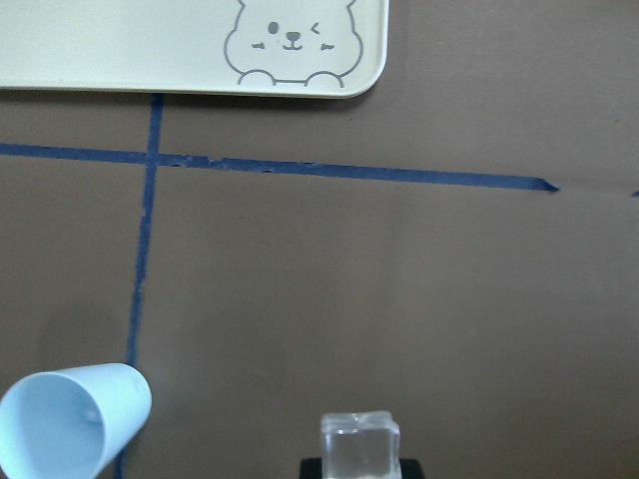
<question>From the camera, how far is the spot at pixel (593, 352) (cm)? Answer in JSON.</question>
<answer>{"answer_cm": 33.8}</answer>
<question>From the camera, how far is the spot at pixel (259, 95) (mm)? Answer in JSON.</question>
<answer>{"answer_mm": 370}</answer>
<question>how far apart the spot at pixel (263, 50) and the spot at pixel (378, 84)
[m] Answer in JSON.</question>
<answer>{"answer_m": 0.099}</answer>
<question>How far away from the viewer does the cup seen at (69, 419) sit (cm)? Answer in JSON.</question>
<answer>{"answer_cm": 34.9}</answer>
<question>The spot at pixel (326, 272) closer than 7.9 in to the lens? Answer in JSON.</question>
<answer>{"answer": false}</answer>
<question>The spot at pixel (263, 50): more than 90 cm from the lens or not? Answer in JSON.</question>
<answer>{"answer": false}</answer>
